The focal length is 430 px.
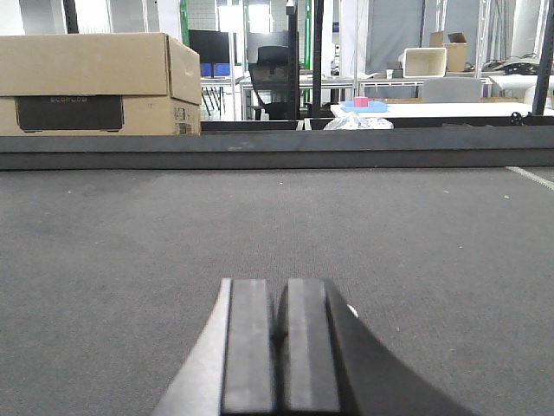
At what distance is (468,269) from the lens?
19.51 inches

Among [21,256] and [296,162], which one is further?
[296,162]

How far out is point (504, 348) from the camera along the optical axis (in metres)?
0.361

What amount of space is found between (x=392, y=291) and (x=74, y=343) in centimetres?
31.0

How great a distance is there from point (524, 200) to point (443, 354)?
1.559 ft

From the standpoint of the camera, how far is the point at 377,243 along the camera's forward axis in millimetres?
574

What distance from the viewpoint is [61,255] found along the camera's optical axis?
21.88 inches

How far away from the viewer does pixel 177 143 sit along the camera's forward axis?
96.2 centimetres

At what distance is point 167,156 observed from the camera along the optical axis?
3.184ft

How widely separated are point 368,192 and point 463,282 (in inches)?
13.07

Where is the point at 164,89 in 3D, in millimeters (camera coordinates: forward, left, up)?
(951, 247, 230)

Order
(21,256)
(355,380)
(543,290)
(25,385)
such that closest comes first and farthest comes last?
1. (355,380)
2. (25,385)
3. (543,290)
4. (21,256)

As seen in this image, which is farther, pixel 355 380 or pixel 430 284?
pixel 430 284

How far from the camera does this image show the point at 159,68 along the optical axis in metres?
0.927

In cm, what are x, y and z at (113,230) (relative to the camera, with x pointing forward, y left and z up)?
(63.0, 23.8, -5.3)

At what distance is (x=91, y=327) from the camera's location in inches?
15.87

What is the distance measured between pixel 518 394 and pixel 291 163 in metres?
0.709
